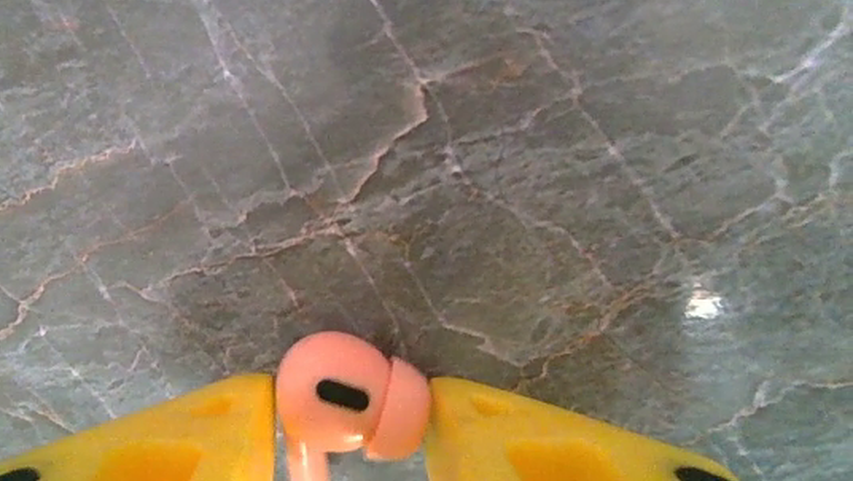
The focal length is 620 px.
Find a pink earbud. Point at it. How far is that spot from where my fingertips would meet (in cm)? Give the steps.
Where the fingertips would meet: pixel (352, 401), depth ≈ 9.3 cm
Pink earbud: pixel (344, 403), depth ≈ 8.4 cm
Ahead = object depth − fingertip depth = 8.4 − 9.3 = -0.9 cm
Right of the fingertips ≈ -0.1 cm
Down from the fingertips ≈ -0.3 cm
Total distance = √(ahead² + right² + down²) = √((-0.9)² + (-0.1)² + (-0.3)²) = 1.0 cm
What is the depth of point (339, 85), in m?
0.079
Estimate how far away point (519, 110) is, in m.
0.075
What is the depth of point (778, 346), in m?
0.077
